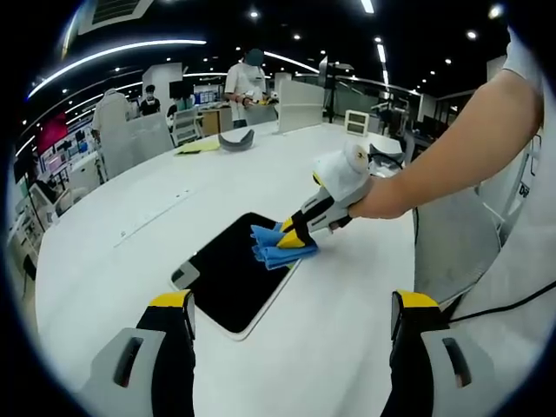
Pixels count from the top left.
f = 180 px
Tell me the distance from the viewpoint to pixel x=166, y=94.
353.5 centimeters
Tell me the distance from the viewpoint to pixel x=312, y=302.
24.6 centimeters
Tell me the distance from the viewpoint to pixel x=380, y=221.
40.9 centimeters
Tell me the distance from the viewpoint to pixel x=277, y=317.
22.5 centimeters
